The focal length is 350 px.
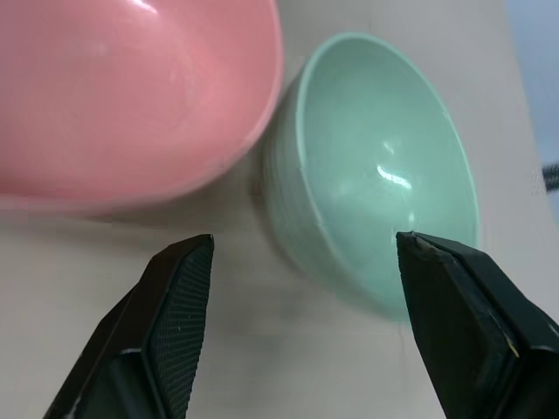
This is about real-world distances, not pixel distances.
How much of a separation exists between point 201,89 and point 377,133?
11.1cm

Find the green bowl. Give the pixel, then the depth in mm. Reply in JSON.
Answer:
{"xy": [376, 200], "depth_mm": 215}

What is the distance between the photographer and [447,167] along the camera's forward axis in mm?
216

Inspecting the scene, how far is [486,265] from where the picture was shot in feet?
0.236

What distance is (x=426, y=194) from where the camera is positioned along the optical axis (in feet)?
0.715

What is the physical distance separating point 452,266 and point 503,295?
0.011 meters

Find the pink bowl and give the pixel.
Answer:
[132,88]

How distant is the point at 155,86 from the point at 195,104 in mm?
20

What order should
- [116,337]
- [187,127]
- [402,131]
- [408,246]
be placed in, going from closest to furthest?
[116,337], [408,246], [187,127], [402,131]

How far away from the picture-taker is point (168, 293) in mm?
67

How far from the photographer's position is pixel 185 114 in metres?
0.159

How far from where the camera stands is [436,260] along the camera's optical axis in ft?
0.247

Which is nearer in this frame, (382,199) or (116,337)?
(116,337)

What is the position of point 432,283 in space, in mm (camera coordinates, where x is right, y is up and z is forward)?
(35, -17, 77)

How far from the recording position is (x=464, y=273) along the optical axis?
7.0 cm

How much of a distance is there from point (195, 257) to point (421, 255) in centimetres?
5.5

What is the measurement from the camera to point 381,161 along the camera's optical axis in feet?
0.714

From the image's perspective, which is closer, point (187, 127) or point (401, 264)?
point (401, 264)

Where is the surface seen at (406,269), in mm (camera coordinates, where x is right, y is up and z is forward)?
(37, -17, 96)
